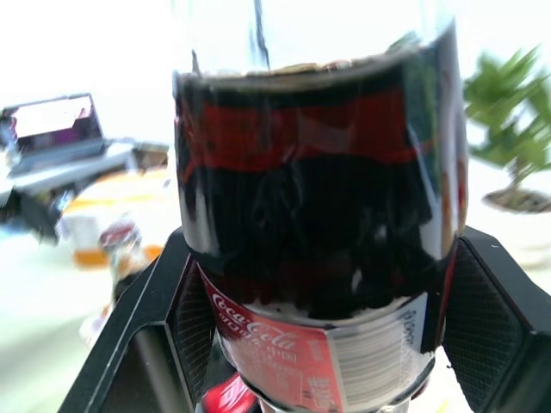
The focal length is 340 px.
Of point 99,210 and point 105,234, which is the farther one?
point 99,210

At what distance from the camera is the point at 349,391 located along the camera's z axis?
0.064 meters

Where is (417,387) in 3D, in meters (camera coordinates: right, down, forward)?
(0.031, 0.039, 0.072)

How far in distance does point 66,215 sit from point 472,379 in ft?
1.950

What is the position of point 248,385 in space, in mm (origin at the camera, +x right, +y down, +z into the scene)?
(-5, 39, 72)

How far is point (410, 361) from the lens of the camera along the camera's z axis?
0.065 m

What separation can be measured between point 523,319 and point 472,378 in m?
0.018

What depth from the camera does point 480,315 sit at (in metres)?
0.063

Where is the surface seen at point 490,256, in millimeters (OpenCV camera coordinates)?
(43, 10, 66)

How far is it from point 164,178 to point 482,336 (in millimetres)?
632

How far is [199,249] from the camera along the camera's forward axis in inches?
2.40

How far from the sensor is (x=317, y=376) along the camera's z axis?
0.201 feet

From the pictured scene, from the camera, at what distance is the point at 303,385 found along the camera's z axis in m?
0.064

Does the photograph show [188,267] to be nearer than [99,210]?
Yes

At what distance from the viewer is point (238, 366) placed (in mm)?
71

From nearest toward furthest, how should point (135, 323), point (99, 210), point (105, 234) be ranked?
point (135, 323) → point (105, 234) → point (99, 210)

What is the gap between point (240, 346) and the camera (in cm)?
6.6

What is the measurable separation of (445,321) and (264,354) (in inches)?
1.54

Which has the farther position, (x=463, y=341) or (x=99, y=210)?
(x=99, y=210)

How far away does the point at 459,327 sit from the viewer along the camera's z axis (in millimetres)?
69

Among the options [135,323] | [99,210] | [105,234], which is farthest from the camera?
[99,210]
